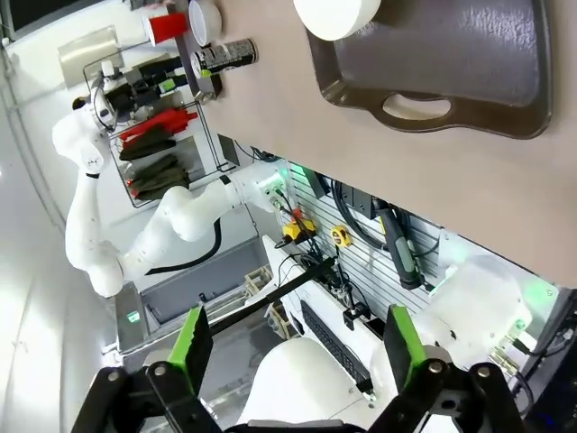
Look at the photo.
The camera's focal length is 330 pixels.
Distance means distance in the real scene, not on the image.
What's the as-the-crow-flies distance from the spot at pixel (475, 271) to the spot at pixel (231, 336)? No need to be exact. About 3.40 m
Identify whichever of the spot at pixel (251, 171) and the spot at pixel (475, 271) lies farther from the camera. The spot at pixel (251, 171)
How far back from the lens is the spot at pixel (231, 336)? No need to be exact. About 3.49 m
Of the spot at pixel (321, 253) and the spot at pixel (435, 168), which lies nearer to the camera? The spot at pixel (435, 168)
